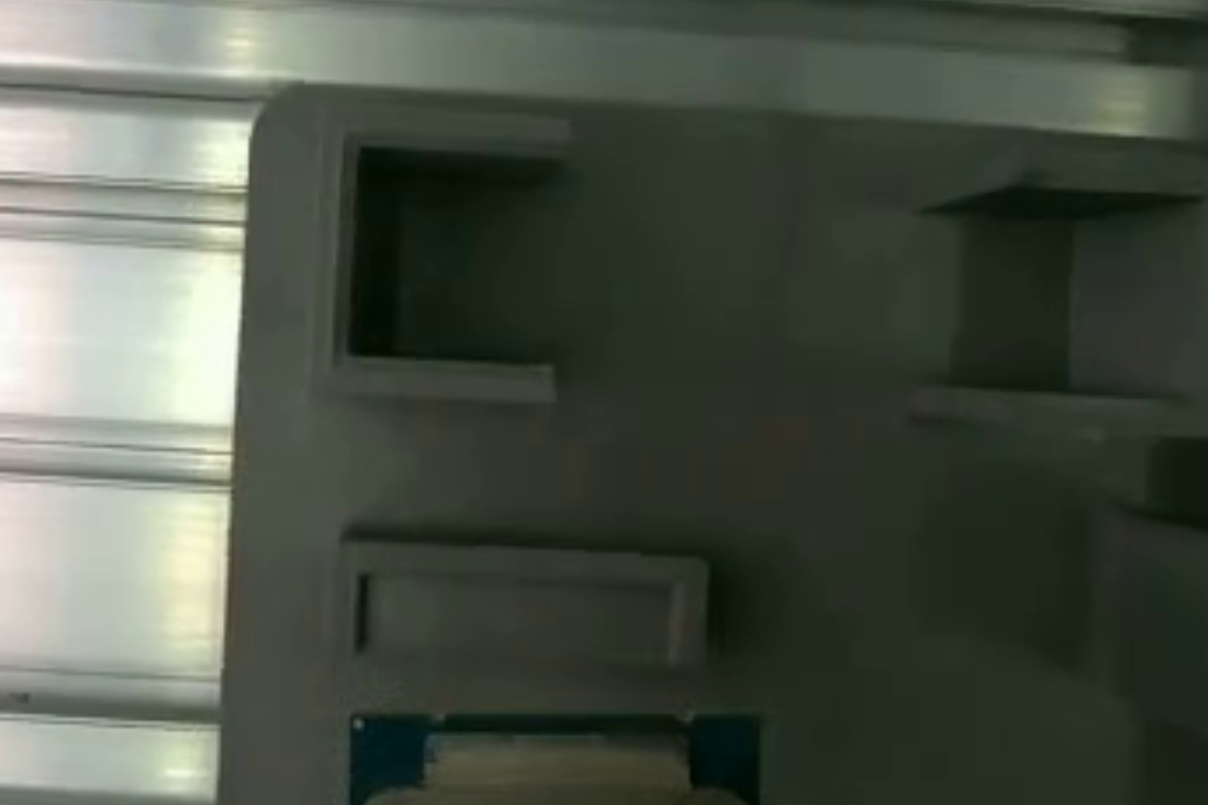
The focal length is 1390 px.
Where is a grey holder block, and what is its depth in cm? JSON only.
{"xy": [1097, 299], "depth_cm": 21.5}
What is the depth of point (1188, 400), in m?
0.19
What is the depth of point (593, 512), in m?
0.22
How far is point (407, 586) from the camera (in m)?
0.21
